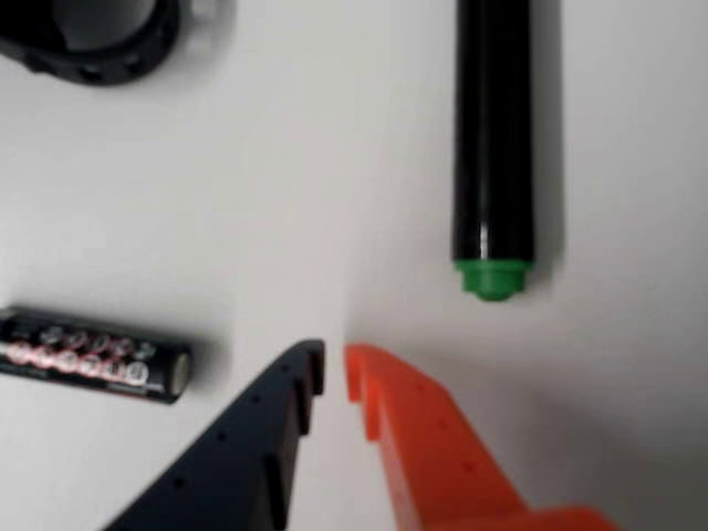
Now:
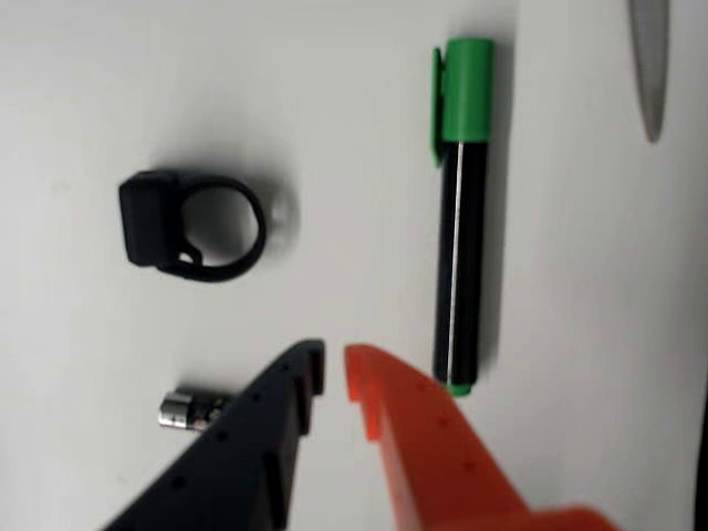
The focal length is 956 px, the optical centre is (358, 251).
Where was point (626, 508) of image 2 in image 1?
out of view
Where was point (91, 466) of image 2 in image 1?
out of view
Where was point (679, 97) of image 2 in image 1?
out of view
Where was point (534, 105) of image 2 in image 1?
out of view
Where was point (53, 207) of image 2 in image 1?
out of view
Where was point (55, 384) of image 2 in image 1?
out of view
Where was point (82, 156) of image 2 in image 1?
out of view
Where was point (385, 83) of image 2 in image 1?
out of view
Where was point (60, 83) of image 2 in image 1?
out of view
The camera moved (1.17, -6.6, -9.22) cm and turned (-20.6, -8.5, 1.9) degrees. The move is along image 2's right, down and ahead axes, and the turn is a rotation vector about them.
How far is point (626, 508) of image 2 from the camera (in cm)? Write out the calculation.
Same point in image 1: out of view, so can't triangulate
Estimated depth ~ 22.0 cm
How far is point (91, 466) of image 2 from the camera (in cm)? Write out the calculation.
Same point in image 1: out of view, so can't triangulate
Estimated depth ~ 23.7 cm
